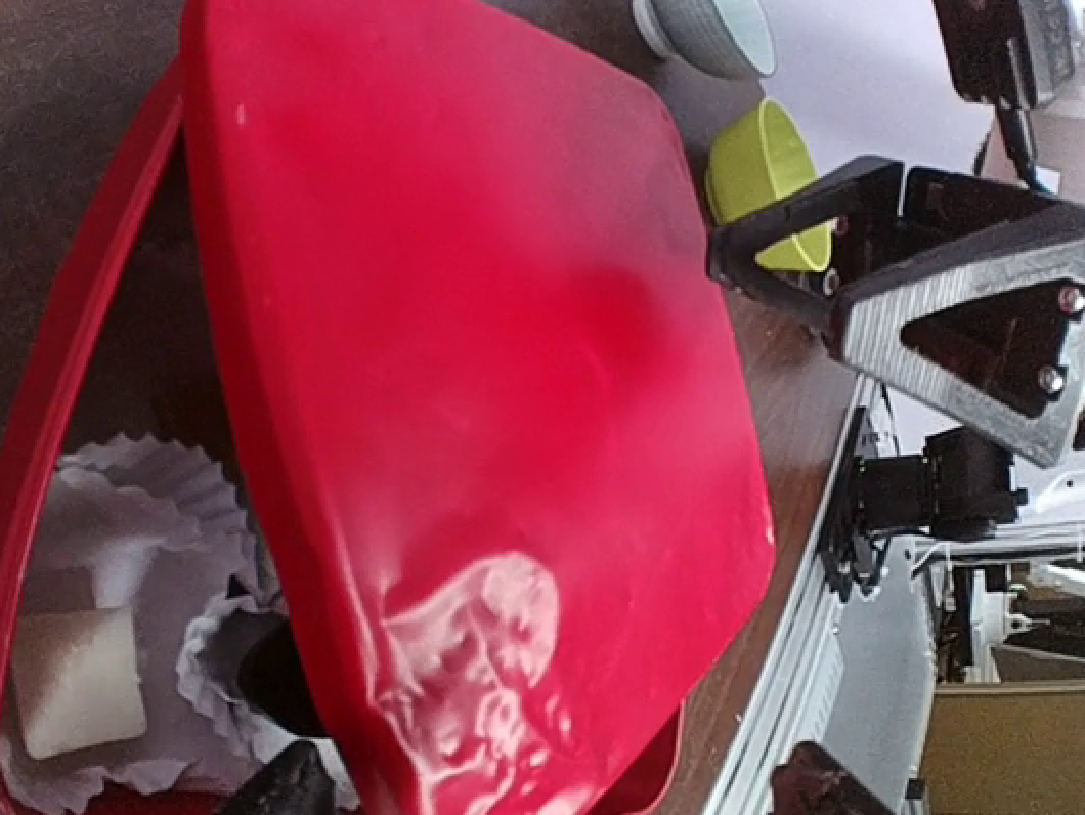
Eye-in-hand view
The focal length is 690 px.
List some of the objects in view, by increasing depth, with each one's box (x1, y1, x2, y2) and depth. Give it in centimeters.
white square block: [12, 608, 147, 760]; 10.4 cm
white crumpled paper: [0, 436, 256, 815]; 12.4 cm
white crumpled paper: [178, 590, 360, 809]; 12.9 cm
black object: [995, 106, 1050, 192]; 15.7 cm

